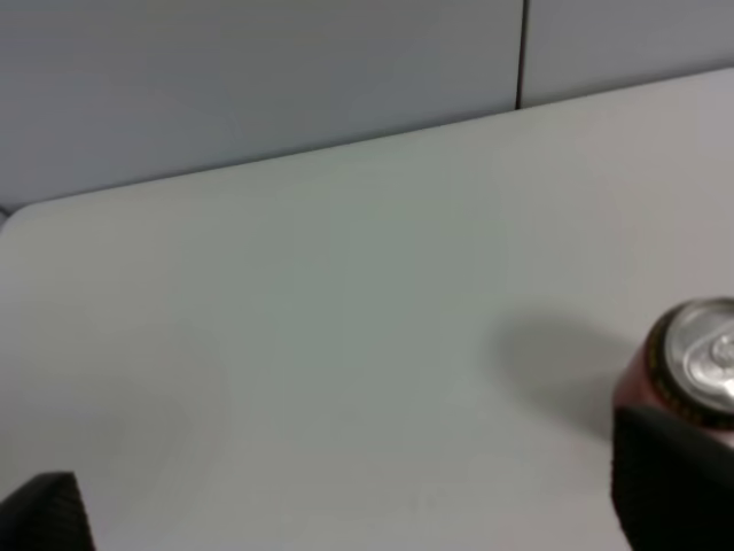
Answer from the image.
**Depth estimate for pixel (638,134), please.**
49.6 centimeters

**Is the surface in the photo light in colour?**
Yes, the surface is light in colour.

**What is the depth value of pixel (389,234)?**
49.7 centimeters

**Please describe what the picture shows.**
The picture shows a reddish beverage can with a silver top at the right edge of a plain white surface, with dark gripper fingers at the lower corners and pale panels behind.

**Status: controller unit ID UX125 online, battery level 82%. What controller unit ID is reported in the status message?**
The reported controller unit ID is UX125.

**Tell me the distance between the can at (694,367) and pixel (65,117).**
40.6 centimeters

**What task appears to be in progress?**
Possibly picking up or placing a can.

**distance from camera to the can at (694,367)?**
30.8 centimeters

